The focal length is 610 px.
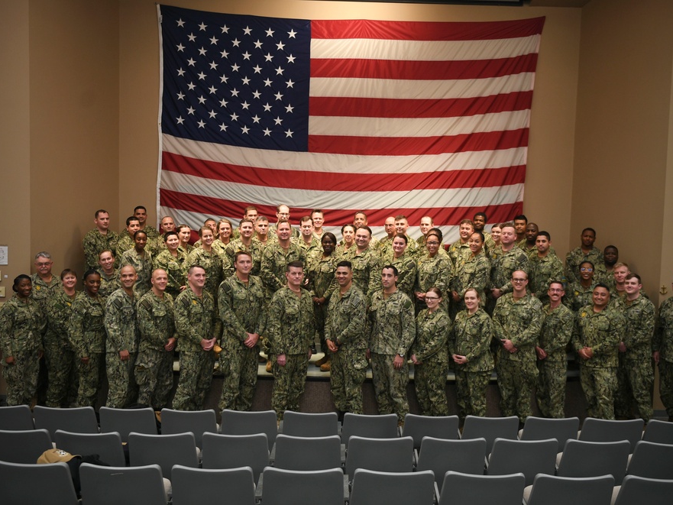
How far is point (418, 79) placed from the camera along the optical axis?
9531 millimetres

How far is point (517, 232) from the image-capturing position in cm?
815

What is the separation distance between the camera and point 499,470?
13.2 ft

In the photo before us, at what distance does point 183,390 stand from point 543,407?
3839 mm

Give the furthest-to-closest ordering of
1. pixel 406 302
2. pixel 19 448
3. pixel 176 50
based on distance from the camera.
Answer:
pixel 176 50 → pixel 406 302 → pixel 19 448

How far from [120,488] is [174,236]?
4.29 meters

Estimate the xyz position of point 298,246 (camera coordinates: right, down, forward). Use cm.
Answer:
(-46, -7, 739)

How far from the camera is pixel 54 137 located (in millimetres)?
7887

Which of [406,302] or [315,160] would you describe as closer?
[406,302]

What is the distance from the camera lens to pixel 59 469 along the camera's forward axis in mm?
3383

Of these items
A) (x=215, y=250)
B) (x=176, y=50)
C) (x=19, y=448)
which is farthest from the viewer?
(x=176, y=50)

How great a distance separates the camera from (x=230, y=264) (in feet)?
24.1

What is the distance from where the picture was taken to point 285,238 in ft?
23.7

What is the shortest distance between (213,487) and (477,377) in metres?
3.66

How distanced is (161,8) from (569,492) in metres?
9.01

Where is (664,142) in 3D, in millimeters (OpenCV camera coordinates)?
(3991, -1336, 7257)

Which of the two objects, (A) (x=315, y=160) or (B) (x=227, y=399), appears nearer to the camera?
(B) (x=227, y=399)

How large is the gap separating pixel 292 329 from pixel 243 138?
4283 millimetres

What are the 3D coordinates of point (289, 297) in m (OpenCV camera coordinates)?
(-0.48, 0.47, 6.30)

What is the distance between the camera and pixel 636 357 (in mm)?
6592

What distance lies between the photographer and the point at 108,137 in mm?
9483

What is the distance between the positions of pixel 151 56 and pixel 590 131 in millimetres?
6963

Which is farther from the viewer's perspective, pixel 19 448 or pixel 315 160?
pixel 315 160
